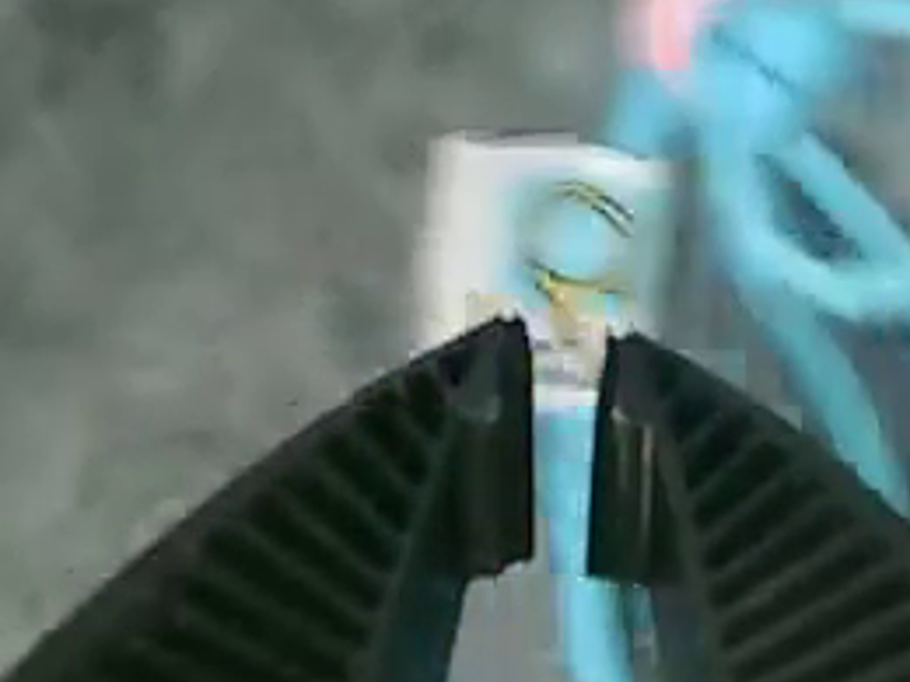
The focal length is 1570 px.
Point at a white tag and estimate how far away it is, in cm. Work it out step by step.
Location: (544, 229)
Edge pixels: (422, 258), (658, 288)
Apparent size = √((658 − 422)² + (288 − 258)²) = 238 px
Real size ≈ 2.6 cm
Depth = focal length × real size ÷ apparent size = 1570 × 2.6 ÷ 238 = 17.2 cm
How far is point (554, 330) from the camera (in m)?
0.174
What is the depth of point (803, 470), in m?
0.116
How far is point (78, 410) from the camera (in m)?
0.171
